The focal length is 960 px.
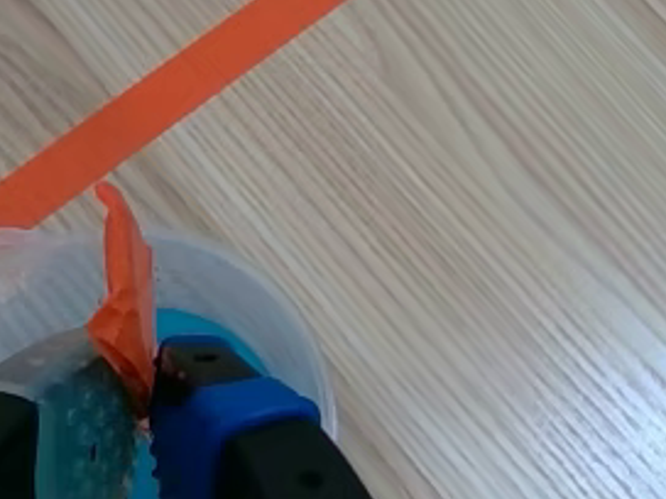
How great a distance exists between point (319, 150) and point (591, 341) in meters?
0.11

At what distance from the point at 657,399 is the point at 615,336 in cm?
2.4

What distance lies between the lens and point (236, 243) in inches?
12.37

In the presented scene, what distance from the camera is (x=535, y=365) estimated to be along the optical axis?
312 millimetres

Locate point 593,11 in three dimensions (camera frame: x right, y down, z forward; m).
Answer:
(0.089, -0.081, 0.349)

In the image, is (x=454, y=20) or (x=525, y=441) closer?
(x=525, y=441)

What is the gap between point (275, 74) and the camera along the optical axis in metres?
0.33

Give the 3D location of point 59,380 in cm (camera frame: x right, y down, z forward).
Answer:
(-3.2, 1.5, 10.8)

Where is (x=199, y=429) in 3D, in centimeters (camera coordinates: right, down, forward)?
(-1.5, 2.0, 10.4)

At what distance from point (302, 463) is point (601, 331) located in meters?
0.24

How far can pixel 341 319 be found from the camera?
0.31 m

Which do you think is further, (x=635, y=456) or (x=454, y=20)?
(x=454, y=20)

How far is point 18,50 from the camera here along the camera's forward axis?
0.33m

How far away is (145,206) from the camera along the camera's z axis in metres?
0.32

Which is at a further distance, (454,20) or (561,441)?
(454,20)

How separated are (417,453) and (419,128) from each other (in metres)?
0.11

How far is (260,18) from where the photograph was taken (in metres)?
0.34

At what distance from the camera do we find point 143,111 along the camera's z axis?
0.32 meters

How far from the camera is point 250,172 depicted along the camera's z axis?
32.2 centimetres

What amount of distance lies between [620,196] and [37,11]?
208 mm
